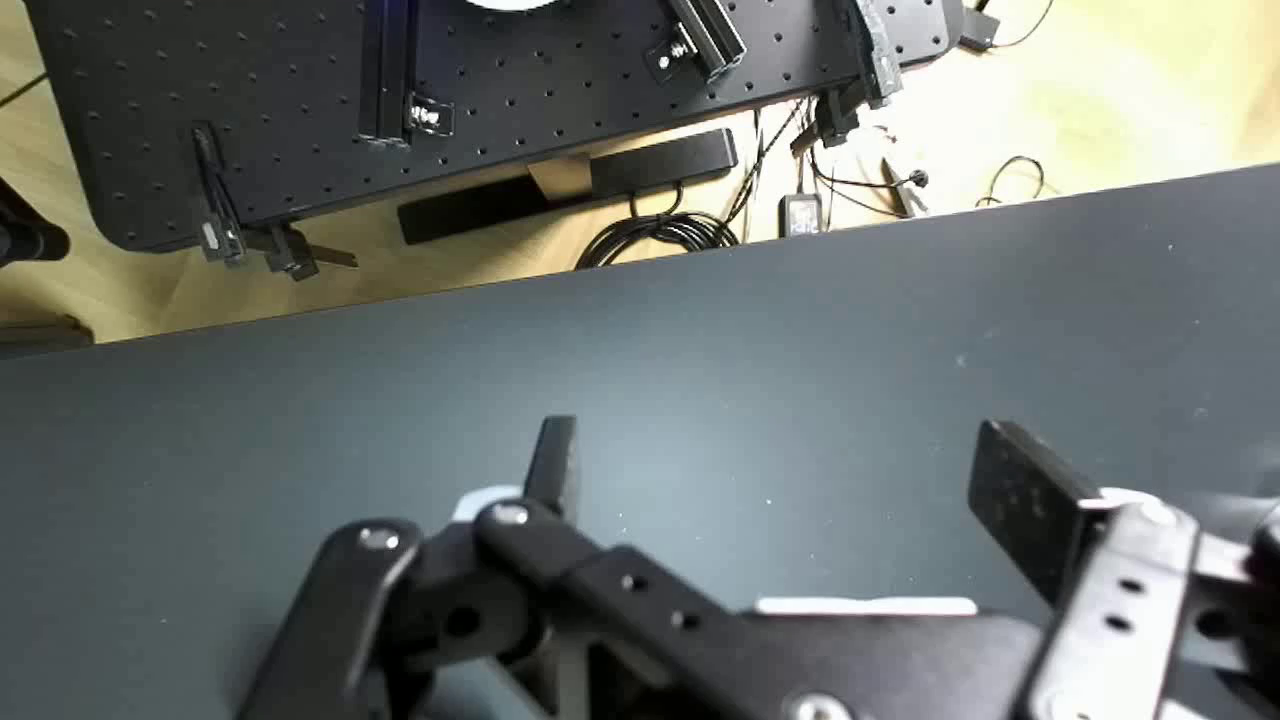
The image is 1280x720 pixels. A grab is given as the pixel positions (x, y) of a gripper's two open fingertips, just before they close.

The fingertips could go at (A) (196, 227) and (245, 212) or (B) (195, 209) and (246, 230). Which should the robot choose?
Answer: A

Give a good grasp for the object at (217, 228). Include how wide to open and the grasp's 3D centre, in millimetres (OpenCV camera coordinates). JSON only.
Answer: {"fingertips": [[192, 234], [247, 205]], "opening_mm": 47, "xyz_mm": [-319, -109, 552]}

